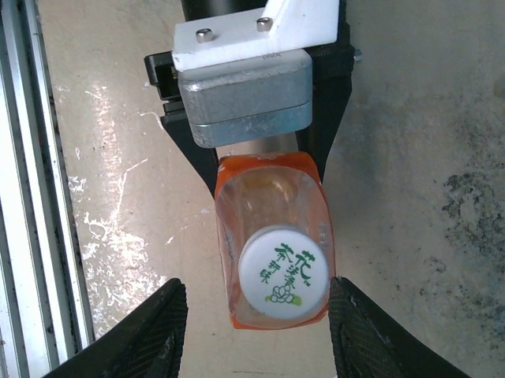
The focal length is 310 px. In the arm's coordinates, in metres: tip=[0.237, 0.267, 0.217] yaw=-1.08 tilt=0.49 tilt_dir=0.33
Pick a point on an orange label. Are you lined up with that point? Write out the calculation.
Orange label: at (272, 162)
Where the gripper would land: (241, 221)
Error right in the image ≈ 0.011 m
Error up in the image ≈ 0.044 m
Image right, in the arm's axes = (cos(yaw), sin(yaw)) = (cos(-1.08), sin(-1.08)) = (0.471, -0.882)
Image up, in the arm's axes = (-sin(yaw), cos(yaw)) = (0.882, 0.471)
Move = error right * image right + error up * image up = 0.011 * (0.471, -0.882) + 0.044 * (0.882, 0.471) = (0.044, 0.011) m
New position = tip + move = (0.237, 0.267) + (0.044, 0.011) = (0.281, 0.278) m
Distance to move = sqrt(0.044^2 + 0.011^2) = 0.045 m
Lined up (within 0.02 m)? 0.045 >= 0.02, so no
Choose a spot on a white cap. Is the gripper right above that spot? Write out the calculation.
White cap: at (282, 272)
Where the gripper would land: (241, 221)
Error right in the image ≈ 0.007 m
Error up in the image ≈ 0.007 m, after correcting for the viewing angle (in raw pixels, the point is below the landing spot)
Image right, in the arm's axes = (cos(yaw), sin(yaw)) = (cos(-1.08), sin(-1.08)) = (0.471, -0.882)
Image up, in the arm's axes = (-sin(yaw), cos(yaw)) = (0.882, 0.471)
Move = error right * image right + error up * image up = 0.007 * (0.471, -0.882) + 0.007 * (0.882, 0.471) = (0.009, -0.003) m
New position = tip + move = (0.237, 0.267) + (0.009, -0.003) = (0.246, 0.264) m
Distance to move = sqrt(0.009^2 + (-0.003)^2) = 0.009 m
Lined up (within 0.02 m)? 0.009 < 0.02, so yes
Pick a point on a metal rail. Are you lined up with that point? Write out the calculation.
Metal rail: at (24, 157)
Where the gripper would land: (241, 221)
Error right in the image ≈ -0.212 m
Error up in the image ≈ 0.067 m
Image right, in the arm's axes = (cos(yaw), sin(yaw)) = (cos(-1.08), sin(-1.08)) = (0.471, -0.882)
Image up, in the arm's axes = (-sin(yaw), cos(yaw)) = (0.882, 0.471)
Move = error right * image right + error up * image up = -0.212 * (0.471, -0.882) + 0.067 * (0.882, 0.471) = (-0.041, 0.219) m
New position = tip + move = (0.237, 0.267) + (-0.041, 0.219) = (0.196, 0.486) m
Distance to move = sqrt((-0.041)^2 + 0.219^2) = 0.223 m
Lined up (within 0.02 m)? 0.223 >= 0.02, so no
